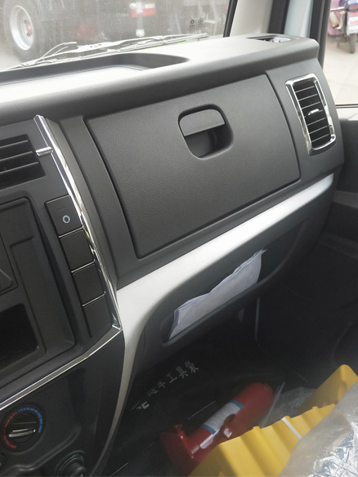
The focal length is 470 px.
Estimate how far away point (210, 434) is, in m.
1.02
